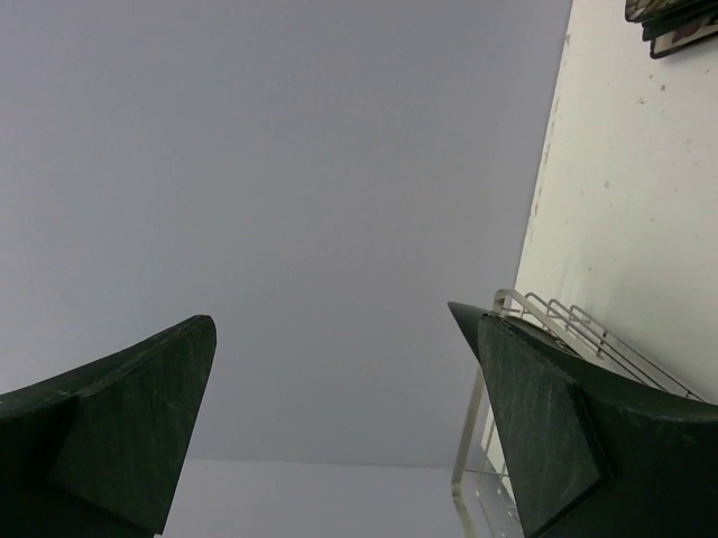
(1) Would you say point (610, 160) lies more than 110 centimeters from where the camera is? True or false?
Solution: False
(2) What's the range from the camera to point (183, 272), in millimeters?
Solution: 617 millimeters or so.
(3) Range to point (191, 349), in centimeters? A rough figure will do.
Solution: Estimated at 13 centimeters.
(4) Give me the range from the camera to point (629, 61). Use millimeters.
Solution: 465 millimeters from the camera.
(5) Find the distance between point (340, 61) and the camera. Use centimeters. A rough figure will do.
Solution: The depth is 57 centimeters.
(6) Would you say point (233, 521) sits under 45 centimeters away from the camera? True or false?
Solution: False
